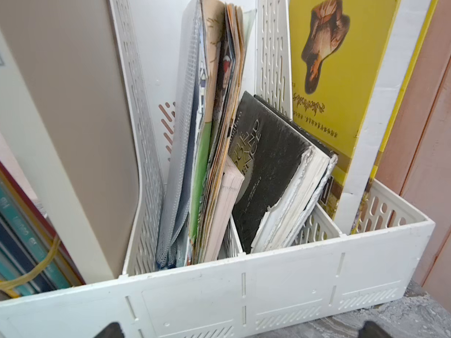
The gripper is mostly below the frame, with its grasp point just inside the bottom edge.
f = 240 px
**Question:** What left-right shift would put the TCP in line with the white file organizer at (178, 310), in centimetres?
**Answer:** 5.0 centimetres left.

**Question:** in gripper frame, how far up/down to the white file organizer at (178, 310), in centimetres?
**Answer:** 6.5 centimetres down.

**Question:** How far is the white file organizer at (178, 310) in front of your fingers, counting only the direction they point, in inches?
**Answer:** 2.6 inches.

